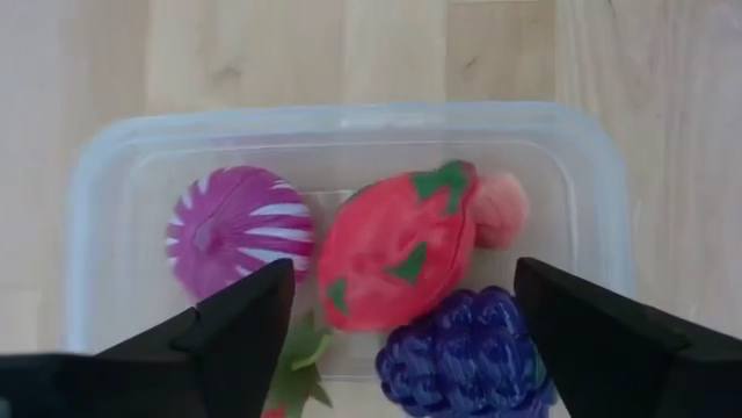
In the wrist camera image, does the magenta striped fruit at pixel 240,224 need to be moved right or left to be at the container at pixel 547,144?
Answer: right
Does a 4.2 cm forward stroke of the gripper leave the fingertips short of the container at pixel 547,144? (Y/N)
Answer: N
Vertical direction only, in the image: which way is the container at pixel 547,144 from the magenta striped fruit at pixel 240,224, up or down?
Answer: up
